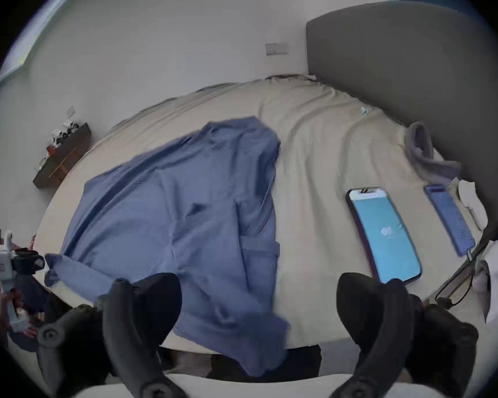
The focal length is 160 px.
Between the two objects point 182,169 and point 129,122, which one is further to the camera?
point 129,122

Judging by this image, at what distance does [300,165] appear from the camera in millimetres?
291

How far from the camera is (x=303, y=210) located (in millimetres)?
227

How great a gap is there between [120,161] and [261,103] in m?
0.594

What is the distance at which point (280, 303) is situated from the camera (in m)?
0.152

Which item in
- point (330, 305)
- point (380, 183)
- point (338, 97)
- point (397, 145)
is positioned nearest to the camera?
point (330, 305)

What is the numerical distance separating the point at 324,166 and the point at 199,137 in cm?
31.0

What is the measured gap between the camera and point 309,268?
0.565 ft

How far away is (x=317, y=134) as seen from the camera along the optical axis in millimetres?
360

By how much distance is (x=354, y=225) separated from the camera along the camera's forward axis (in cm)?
19.6

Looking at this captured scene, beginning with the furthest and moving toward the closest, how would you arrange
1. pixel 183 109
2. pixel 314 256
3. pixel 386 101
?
pixel 183 109 → pixel 386 101 → pixel 314 256

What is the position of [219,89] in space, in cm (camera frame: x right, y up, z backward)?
(-22.2, 79.4, -99.9)

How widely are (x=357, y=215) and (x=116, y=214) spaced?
0.460 meters

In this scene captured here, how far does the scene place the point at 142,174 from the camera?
1.186 ft

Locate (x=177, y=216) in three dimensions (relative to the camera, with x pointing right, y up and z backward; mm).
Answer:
(-117, -28, -249)

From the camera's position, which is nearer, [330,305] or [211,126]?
[330,305]

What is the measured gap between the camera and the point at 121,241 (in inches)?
9.26

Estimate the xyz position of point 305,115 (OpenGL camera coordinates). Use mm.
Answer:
(174, 264, -448)

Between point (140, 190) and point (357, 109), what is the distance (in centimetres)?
74.4

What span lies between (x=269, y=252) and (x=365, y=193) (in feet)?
0.590

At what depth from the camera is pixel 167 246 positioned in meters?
0.211

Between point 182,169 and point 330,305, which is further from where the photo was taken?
point 182,169

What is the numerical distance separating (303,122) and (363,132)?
0.569ft
